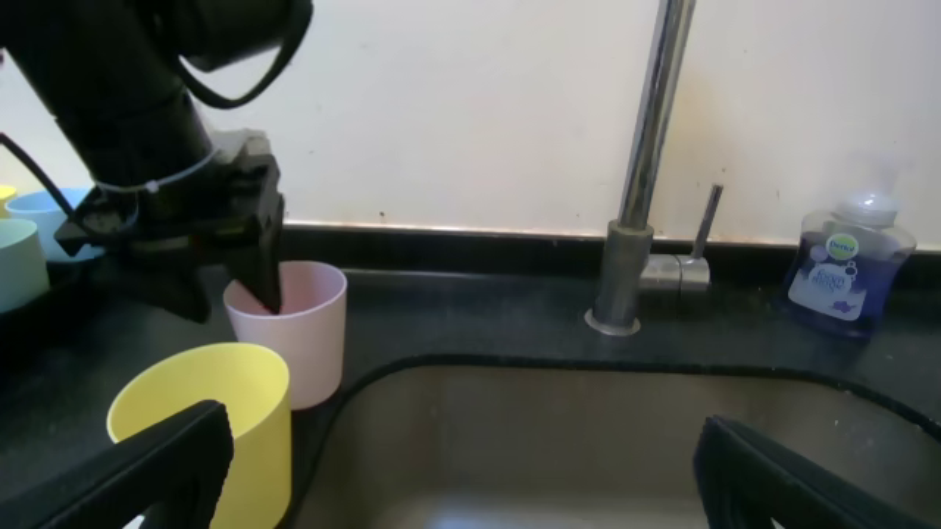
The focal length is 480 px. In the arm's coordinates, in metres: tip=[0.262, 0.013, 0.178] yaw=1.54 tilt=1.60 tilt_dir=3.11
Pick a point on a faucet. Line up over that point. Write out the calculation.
Faucet: at (646, 162)
Spot straight below the gripper: below the image
Offset right in the image ≈ 0.128 m
Offset up in the image ≈ 0.288 m
Image right, in the arm's axes = (cos(yaw), sin(yaw)) = (cos(1.54), sin(1.54)) = (0.031, 1.000)
Image up, in the arm's axes = (-sin(yaw), cos(yaw)) = (-1.000, 0.031)
Move = offset right × image right + offset up × image up = 0.128 × (0.031, 1.000) + 0.288 × (-1.000, 0.031) = (-0.284, 0.137) m
Target = tip + move = (0.262, 0.013) + (-0.284, 0.137) = (-0.022, 0.150) m
Distance to move = √((-0.284)² + 0.137²) = 0.315 m
Lined up before moving (within 0.02 m)? 0.315 ≥ 0.02, so no
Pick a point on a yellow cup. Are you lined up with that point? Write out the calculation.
Yellow cup: at (262, 459)
Spot straight below the gripper: below the image
Offset right in the image ≈ -0.094 m
Offset up in the image ≈ 0.078 m
Image right, in the arm's axes = (cos(yaw), sin(yaw)) = (cos(1.54), sin(1.54)) = (0.031, 1.000)
Image up, in the arm's axes = (-sin(yaw), cos(yaw)) = (-1.000, 0.031)
Move = offset right × image right + offset up × image up = -0.094 × (0.031, 1.000) + 0.078 × (-1.000, 0.031) = (-0.081, -0.092) m
Target = tip + move = (0.262, 0.013) + (-0.081, -0.092) = (0.181, -0.079) m
Distance to move = √((-0.081)² + (-0.092)²) = 0.123 m
Lined up (within 0.02 m)? 0.123 ≥ 0.02, so no
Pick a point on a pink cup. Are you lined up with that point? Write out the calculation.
Pink cup: at (299, 350)
Spot straight below the gripper: below the image
Offset right in the image ≈ -0.108 m
Offset up in the image ≈ 0.167 m
Image right, in the arm's axes = (cos(yaw), sin(yaw)) = (cos(1.54), sin(1.54)) = (0.031, 1.000)
Image up, in the arm's axes = (-sin(yaw), cos(yaw)) = (-1.000, 0.031)
Move = offset right × image right + offset up × image up = -0.108 × (0.031, 1.000) + 0.167 × (-1.000, 0.031) = (-0.170, -0.103) m
Target = tip + move = (0.262, 0.013) + (-0.170, -0.103) = (0.092, -0.090) m
Distance to move = √((-0.170)² + (-0.103)²) = 0.199 m
Lined up (within 0.02 m)? 0.199 ≥ 0.02, so no
